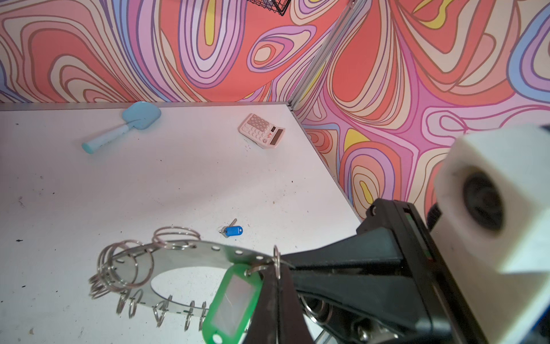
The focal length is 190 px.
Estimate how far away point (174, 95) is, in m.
0.617
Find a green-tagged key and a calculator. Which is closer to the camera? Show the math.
Green-tagged key: pixel (237, 294), depth ≈ 10.2 cm
Calculator: pixel (264, 133), depth ≈ 70.1 cm
Compare the depths: 10.2 < 70.1
Closer: green-tagged key
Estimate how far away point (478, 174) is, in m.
0.062
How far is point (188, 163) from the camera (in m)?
0.529
